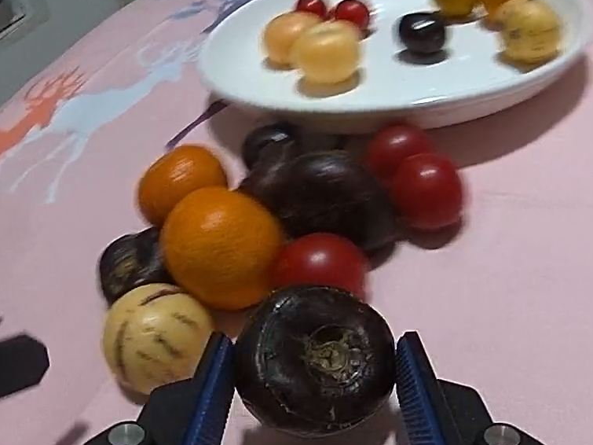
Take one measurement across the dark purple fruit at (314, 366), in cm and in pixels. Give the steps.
Physical span ~ 3.8 cm
Edges: (313, 284), (316, 436)
Apparent span = sqrt((316 - 313)**2 + (436 - 284)**2) = 152 px
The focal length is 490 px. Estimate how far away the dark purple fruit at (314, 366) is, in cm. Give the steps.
Distance = focal length * physical span / apparent span = 490 * 3.8 / 152 = 12.2 cm
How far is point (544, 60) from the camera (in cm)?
24.6
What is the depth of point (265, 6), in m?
0.361
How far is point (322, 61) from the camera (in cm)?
26.4
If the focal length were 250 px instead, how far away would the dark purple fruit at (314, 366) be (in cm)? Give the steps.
Distance = focal length * physical span / apparent span = 250 * 3.8 / 152 = 6.2 cm
